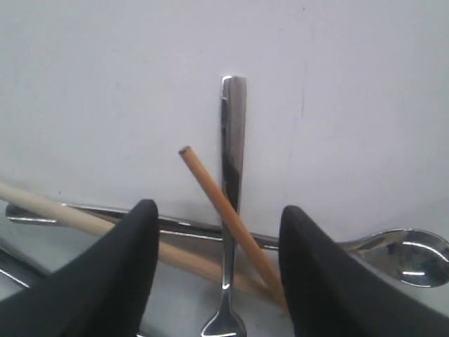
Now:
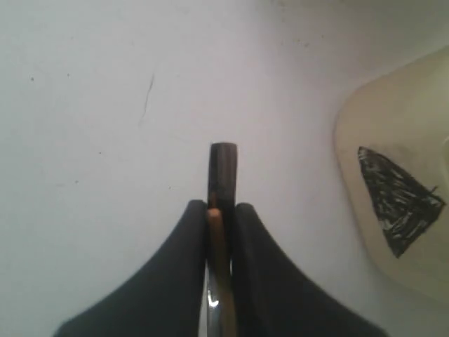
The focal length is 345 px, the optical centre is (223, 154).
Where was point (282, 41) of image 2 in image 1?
out of view
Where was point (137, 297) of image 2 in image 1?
on the gripper
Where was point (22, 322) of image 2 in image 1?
[67, 135]
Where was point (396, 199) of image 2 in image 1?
out of view
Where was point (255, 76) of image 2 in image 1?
out of view
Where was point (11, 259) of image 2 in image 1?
[59, 43]
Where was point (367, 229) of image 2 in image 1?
out of view
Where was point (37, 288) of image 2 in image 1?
[91, 95]
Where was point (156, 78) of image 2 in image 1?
out of view
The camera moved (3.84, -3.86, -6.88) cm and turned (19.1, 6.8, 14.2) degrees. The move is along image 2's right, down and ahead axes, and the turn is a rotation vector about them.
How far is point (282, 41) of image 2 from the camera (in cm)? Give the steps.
Match in image 1: out of view, so can't triangulate
Depth by eye ≈ 27.3 cm
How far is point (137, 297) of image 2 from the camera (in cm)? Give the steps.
Match in image 1: it moves with the camera, so can't triangulate
Depth by eye ≈ 7.1 cm
